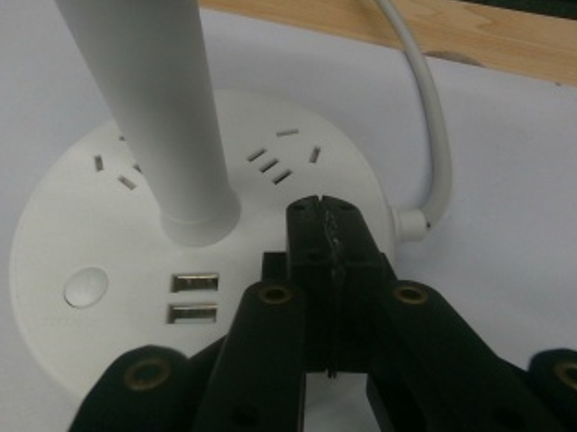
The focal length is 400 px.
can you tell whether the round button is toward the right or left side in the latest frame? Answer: left
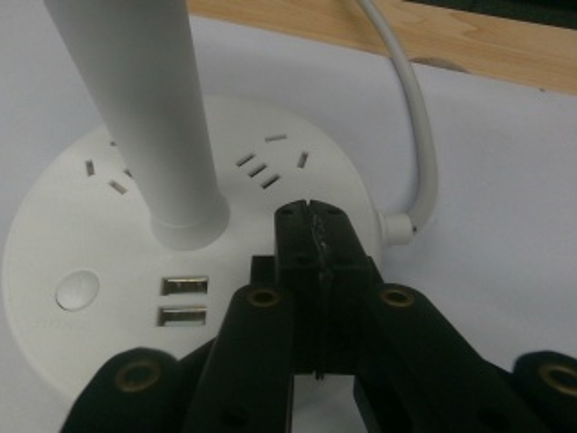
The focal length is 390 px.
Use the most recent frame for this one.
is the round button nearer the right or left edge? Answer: left
